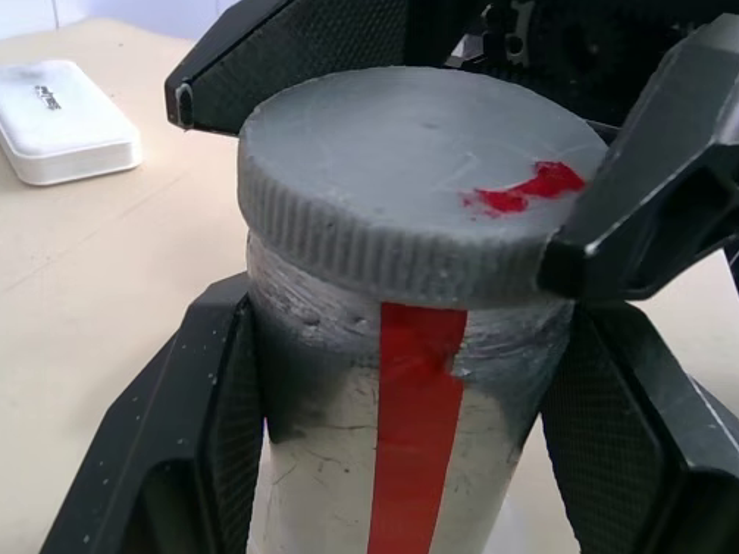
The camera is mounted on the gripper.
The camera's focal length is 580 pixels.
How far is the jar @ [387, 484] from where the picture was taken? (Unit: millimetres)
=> Roughly 79 mm.
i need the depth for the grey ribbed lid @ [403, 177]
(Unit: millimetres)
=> Roughly 65 mm.
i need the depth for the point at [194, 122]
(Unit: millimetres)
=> Roughly 79 mm.
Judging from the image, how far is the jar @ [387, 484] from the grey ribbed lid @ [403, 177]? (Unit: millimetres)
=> Roughly 41 mm.
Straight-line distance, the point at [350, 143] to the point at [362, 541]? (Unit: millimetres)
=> Roughly 58 mm.
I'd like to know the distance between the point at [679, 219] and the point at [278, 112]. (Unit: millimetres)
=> Roughly 50 mm.
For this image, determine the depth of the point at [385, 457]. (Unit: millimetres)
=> Roughly 76 mm.
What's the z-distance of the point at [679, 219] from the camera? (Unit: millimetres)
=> Roughly 63 mm.
